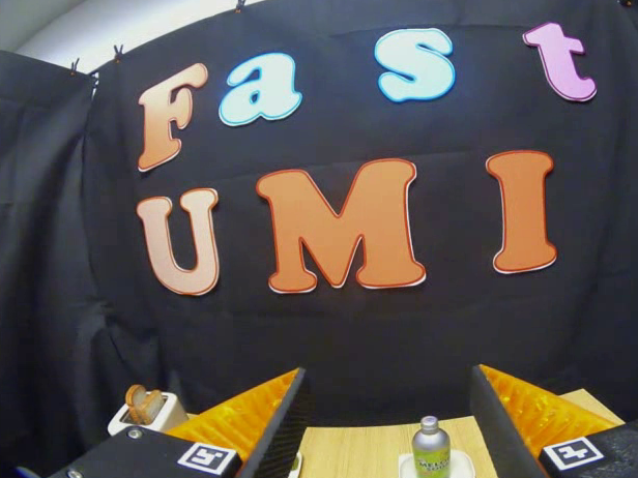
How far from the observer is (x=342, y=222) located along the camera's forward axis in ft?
2.424

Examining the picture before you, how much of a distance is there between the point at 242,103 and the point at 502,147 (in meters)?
0.641

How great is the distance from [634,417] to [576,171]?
924 millimetres

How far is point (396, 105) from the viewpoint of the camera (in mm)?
695

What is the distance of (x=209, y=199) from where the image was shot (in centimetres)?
82.5

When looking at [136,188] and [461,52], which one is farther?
[136,188]

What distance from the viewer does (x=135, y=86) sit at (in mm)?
898

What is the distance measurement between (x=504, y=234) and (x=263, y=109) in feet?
2.176

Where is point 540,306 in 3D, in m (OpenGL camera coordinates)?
(0.503, -0.188, -0.652)

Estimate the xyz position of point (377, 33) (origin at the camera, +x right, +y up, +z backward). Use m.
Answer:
(0.116, 0.590, -0.695)

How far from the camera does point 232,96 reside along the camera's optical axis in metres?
0.797

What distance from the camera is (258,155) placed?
785mm

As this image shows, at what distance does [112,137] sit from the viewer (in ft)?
3.045

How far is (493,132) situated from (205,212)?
0.722 metres

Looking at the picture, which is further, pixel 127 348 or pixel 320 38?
pixel 127 348

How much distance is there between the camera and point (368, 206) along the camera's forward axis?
72.1cm

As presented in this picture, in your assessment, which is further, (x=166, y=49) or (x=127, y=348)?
(x=127, y=348)
